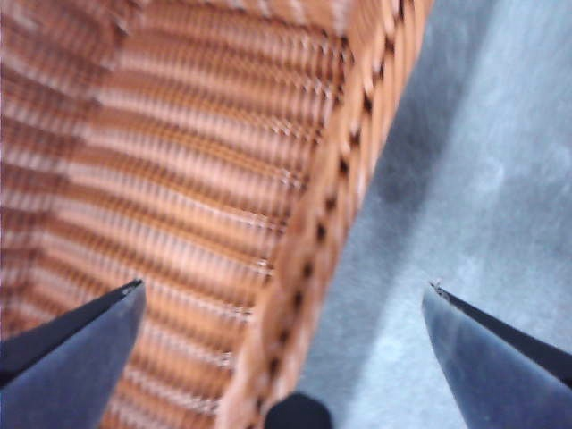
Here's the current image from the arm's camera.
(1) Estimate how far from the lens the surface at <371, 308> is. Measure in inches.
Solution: 7.1
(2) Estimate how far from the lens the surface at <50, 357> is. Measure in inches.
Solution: 3.2
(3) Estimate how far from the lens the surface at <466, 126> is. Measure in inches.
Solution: 6.8
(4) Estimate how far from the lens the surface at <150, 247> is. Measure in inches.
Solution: 8.3
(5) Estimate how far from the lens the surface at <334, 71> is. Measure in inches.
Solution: 7.4
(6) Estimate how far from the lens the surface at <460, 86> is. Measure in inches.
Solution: 6.9
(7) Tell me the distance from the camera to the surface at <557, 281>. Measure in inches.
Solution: 6.3
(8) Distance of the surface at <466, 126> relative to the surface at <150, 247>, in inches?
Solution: 6.4
